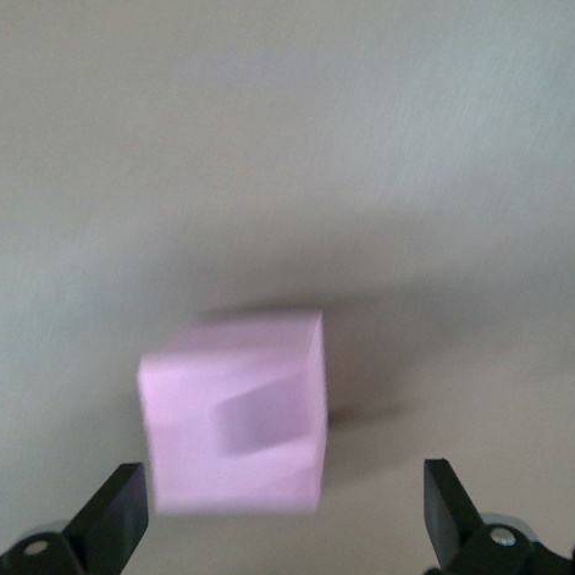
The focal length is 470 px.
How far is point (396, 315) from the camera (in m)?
0.22
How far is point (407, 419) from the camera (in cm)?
22.8
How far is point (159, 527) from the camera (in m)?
0.25
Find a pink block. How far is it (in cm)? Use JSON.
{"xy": [232, 393], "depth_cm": 16.9}
